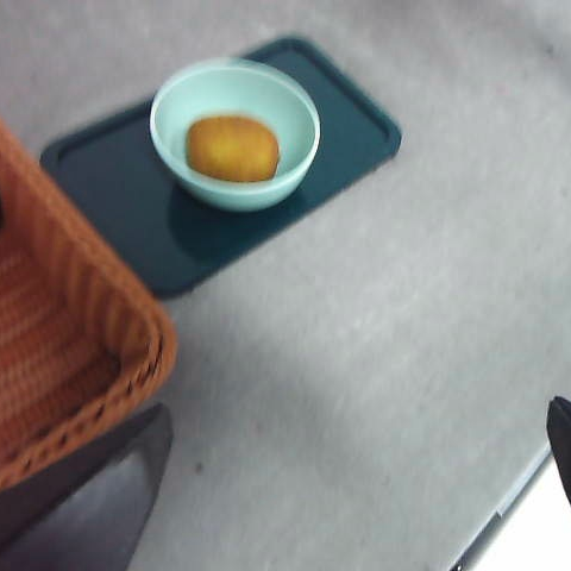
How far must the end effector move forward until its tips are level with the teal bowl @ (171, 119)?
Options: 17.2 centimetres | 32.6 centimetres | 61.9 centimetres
32.6 centimetres
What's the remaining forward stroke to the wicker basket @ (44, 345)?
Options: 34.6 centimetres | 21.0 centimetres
21.0 centimetres
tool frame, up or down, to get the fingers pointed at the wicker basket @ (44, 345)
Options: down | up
down
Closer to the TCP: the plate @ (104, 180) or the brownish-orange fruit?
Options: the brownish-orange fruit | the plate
the brownish-orange fruit
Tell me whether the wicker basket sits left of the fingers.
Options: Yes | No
Yes
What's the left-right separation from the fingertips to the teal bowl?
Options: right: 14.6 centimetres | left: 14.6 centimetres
left: 14.6 centimetres
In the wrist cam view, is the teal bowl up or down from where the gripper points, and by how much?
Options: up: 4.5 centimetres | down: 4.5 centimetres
up: 4.5 centimetres
